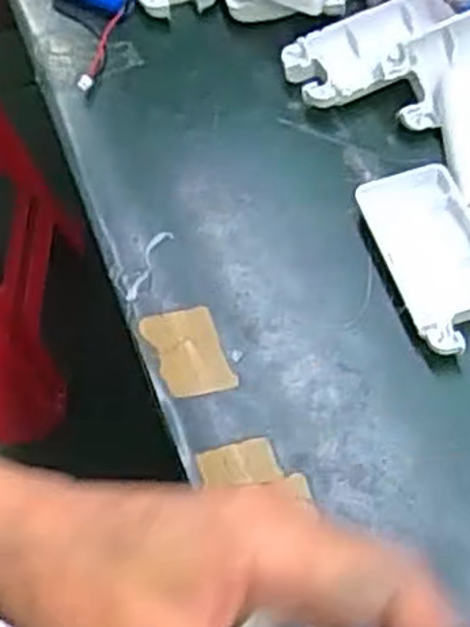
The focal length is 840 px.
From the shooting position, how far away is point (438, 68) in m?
0.42

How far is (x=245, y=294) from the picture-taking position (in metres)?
0.38

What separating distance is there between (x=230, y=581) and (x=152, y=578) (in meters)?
0.02

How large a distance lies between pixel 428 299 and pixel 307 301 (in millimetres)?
54

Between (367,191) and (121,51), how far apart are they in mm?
166

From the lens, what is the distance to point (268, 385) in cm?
35.5

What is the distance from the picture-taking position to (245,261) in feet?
1.28

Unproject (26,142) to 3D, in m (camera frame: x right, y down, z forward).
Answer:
(-0.274, -0.222, 1.166)

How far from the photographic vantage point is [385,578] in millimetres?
206

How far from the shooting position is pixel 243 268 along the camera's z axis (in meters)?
0.39

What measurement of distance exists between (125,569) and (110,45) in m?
0.33

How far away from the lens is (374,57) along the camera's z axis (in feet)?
1.42

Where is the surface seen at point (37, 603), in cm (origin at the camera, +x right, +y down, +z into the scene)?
(-5.1, 7.5, 21.4)

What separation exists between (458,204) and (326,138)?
0.269 feet

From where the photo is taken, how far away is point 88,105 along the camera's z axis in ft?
1.49

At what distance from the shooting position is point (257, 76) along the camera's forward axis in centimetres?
44.7

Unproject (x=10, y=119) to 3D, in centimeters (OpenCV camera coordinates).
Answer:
(-28.6, -24.5, 113.6)
